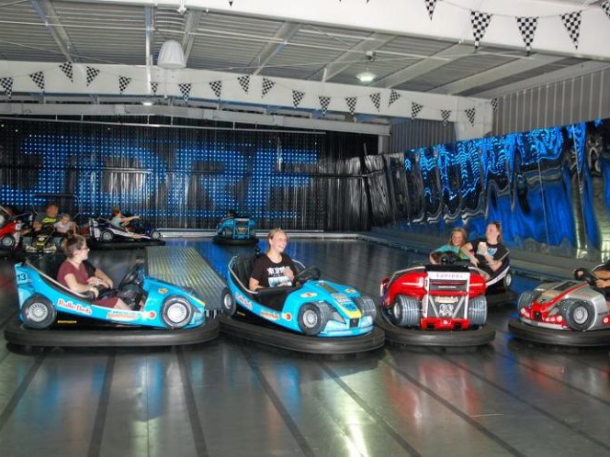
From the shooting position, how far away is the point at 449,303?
5.80 metres

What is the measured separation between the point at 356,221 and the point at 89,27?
487 inches

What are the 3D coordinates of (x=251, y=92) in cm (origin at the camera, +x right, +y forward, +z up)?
(-96, 1277, 243)

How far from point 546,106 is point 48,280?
936 cm

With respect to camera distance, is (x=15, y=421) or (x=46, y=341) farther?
(x=46, y=341)

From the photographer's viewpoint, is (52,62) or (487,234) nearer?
(487,234)

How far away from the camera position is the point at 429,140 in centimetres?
1721

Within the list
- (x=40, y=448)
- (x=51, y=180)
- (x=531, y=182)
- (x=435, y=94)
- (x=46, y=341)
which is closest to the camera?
(x=40, y=448)

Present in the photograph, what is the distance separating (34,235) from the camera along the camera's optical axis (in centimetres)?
1223

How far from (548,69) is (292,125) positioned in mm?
8167

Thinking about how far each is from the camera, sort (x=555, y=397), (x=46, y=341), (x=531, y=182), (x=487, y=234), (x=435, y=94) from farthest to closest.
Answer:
(x=435, y=94) → (x=531, y=182) → (x=487, y=234) → (x=46, y=341) → (x=555, y=397)

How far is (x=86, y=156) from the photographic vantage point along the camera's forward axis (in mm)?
18934

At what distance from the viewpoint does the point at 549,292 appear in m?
6.02

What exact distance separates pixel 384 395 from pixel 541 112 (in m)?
9.26

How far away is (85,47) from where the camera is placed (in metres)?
11.2

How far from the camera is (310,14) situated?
7.27m

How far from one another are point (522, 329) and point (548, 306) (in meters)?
0.29

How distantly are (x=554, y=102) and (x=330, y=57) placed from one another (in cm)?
392

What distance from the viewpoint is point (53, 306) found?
17.9ft

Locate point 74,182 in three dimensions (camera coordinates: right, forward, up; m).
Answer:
(-6.00, 18.80, 1.21)

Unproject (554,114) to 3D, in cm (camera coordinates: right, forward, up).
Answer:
(418, 1192, 192)

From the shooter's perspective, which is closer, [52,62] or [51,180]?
[52,62]

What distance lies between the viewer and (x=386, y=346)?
18.9 feet
